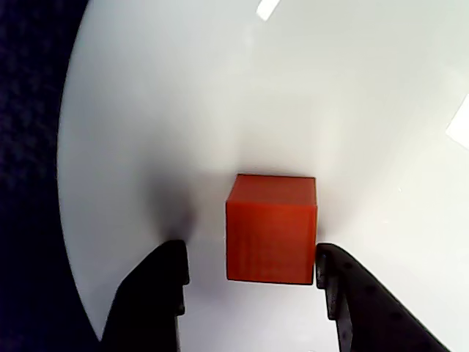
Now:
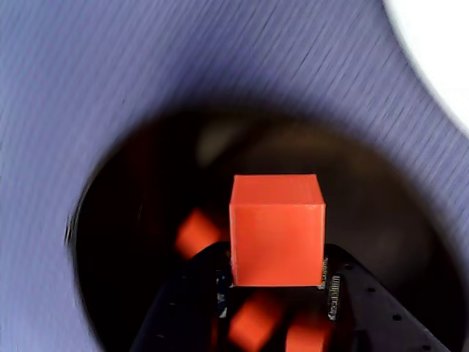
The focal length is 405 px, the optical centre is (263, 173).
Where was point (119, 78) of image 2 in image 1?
out of view
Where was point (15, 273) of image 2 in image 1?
out of view
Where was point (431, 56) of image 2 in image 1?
out of view
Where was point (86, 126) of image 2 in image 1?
out of view
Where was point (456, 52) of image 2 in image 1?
out of view
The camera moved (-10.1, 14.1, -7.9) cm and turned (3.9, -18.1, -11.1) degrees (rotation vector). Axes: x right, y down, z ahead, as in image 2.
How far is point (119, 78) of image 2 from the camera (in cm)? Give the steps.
Same point in image 1: out of view, so can't triangulate
Depth by eye ≈ 22.1 cm
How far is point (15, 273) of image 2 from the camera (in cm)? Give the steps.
Same point in image 1: out of view, so can't triangulate
Depth by eye ≈ 24.0 cm
